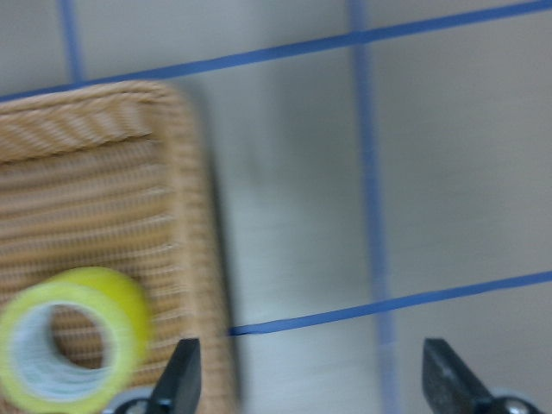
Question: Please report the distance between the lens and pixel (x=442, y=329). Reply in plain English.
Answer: Measured from the camera, pixel (x=442, y=329) is 0.351 m away.

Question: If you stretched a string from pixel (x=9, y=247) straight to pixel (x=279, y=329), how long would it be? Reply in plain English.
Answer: distance from pixel (x=9, y=247) to pixel (x=279, y=329) is roughly 0.237 m

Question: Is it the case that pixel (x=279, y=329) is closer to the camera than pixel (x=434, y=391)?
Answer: No.

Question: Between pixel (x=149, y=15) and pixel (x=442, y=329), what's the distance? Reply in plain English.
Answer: The segment joining pixel (x=149, y=15) and pixel (x=442, y=329) has a length of 0.359 m.

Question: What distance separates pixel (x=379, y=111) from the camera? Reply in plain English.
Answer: Pixel (x=379, y=111) has a depth from the camera of 0.327 m.

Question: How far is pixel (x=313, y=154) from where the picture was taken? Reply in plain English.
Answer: From the lens, pixel (x=313, y=154) is about 0.331 m away.

